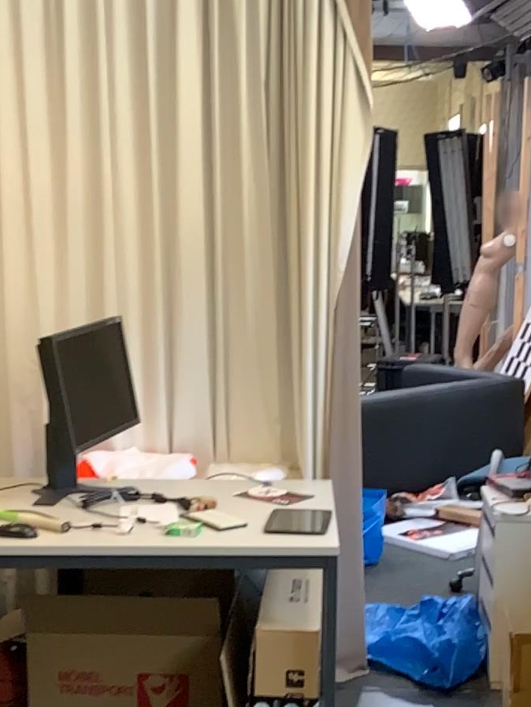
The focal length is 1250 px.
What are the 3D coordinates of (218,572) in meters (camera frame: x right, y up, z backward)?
(-0.13, -0.61, -3.48)

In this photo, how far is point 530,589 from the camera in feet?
13.3

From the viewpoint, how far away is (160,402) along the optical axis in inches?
175

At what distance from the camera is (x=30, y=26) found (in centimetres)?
412

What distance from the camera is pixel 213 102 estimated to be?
165 inches

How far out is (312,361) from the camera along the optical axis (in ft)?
14.2

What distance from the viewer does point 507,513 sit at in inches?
164

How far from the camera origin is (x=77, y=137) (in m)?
4.19

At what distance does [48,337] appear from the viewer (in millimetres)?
3934

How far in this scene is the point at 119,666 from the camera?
148 inches

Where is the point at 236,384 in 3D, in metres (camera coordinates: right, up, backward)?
(-0.10, -0.11, -4.43)
